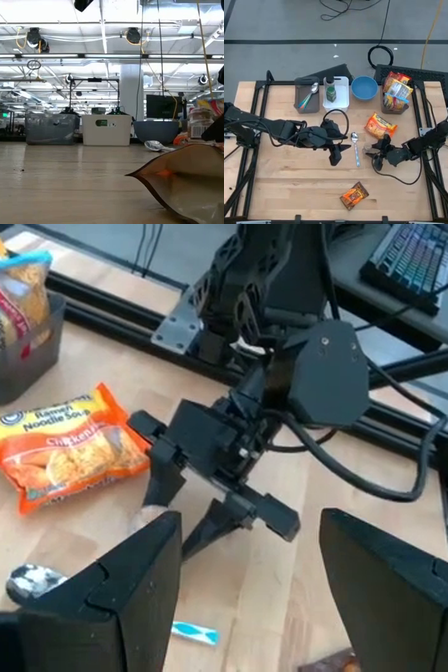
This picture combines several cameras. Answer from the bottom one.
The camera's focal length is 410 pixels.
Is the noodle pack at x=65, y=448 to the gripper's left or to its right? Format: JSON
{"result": "left"}
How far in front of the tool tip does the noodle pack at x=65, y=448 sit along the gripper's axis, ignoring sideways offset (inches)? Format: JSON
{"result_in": 10.5}
